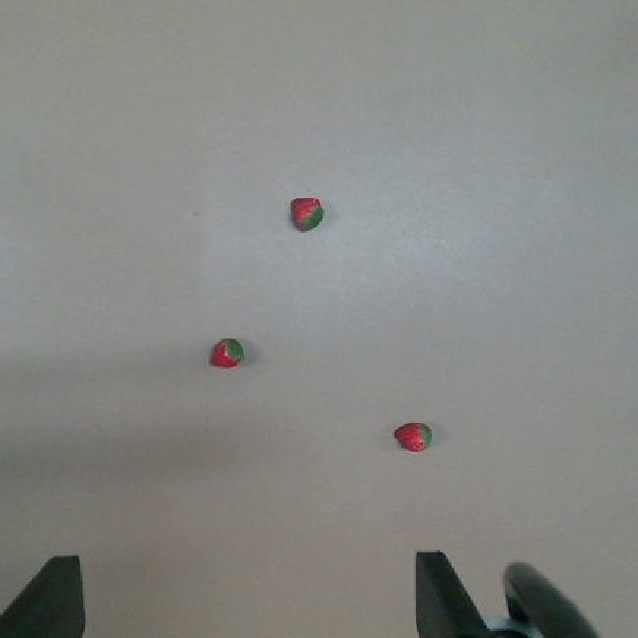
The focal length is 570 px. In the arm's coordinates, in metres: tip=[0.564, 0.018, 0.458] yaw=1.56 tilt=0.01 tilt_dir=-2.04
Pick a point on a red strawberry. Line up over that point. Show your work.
Red strawberry: at (227, 354)
Spot straight below the gripper: (278, 361)
Gap right in the image: about -0.053 m
Gap up in the image: about 0.010 m
Image right, in the arm's axes = (cos(yaw), sin(yaw)) = (cos(1.56), sin(1.56)) = (0.011, 1.000)
Image up, in the arm's axes = (-sin(yaw), cos(yaw)) = (-1.000, 0.011)
Move = gap right * image right + gap up * image up = -0.053 * (0.011, 1.000) + 0.010 * (-1.000, 0.011) = (-0.011, -0.053) m
New position = tip + move = (0.564, 0.018) + (-0.011, -0.053) = (0.553, -0.035) m
Distance to move = sqrt((-0.011)^2 + (-0.053)^2) = 0.054 m
Already lined up (within 0.02 m)? 0.054 >= 0.02, so no
